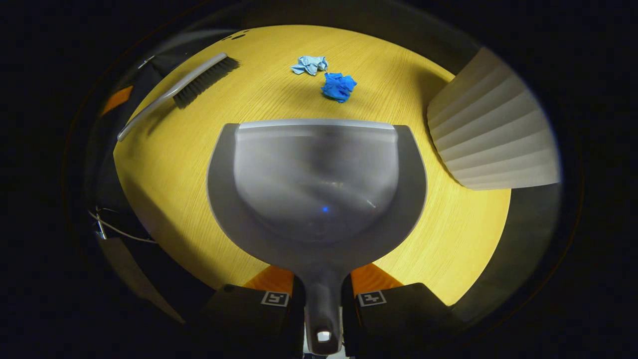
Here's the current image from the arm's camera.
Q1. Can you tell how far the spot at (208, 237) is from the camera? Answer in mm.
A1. 166 millimeters

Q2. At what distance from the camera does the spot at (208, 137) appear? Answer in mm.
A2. 190 millimeters

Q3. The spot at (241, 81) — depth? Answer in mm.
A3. 211 millimeters

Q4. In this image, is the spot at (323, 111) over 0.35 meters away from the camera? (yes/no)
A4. No

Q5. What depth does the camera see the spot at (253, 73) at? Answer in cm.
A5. 21.6 centimeters

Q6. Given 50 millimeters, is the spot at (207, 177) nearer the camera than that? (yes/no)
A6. No

